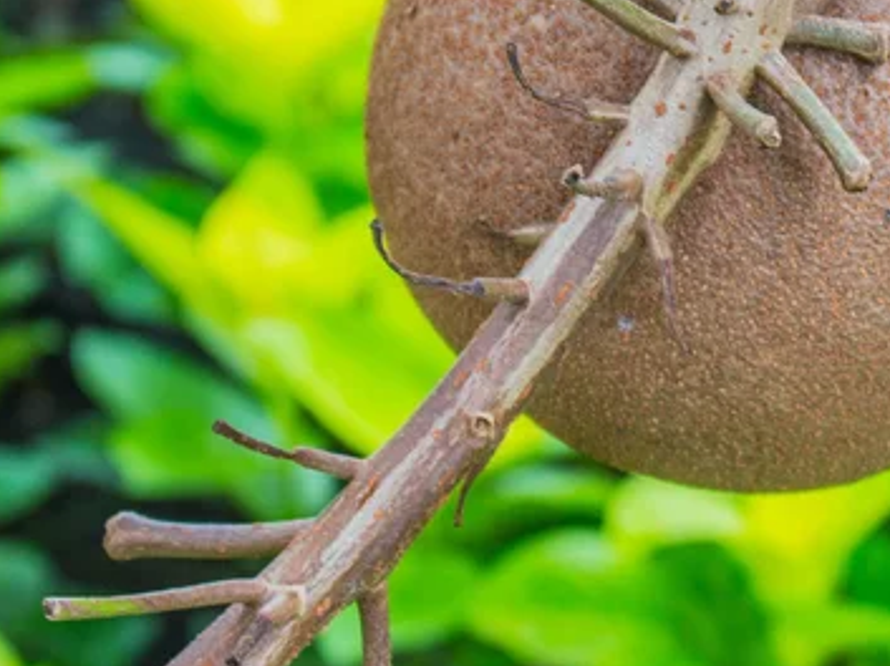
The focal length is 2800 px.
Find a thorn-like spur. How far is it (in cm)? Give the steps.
Location: (182, 601)
Endpoints: (44, 609), (301, 596)
Apparent span = sqrt((301 - 44)^2 + (609 - 596)^2) = 257 px
Physical span ≈ 4.8 cm
Distance = focal length * physical span / apparent span = 2800 * 4.8 / 257 = 52.3 cm
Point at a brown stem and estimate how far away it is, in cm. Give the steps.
Location: (197, 538)
Endpoints: (107, 538), (308, 523)
Apparent span = sqrt((308 - 107)^2 + (538 - 523)^2) = 202 px
Physical span ≈ 3.8 cm
Distance = focal length * physical span / apparent span = 2800 * 3.8 / 202 = 52.7 cm
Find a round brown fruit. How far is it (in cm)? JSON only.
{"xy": [777, 225], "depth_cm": 65.3}
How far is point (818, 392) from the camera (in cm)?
66.8
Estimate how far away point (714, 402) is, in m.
0.67
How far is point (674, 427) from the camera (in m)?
0.67
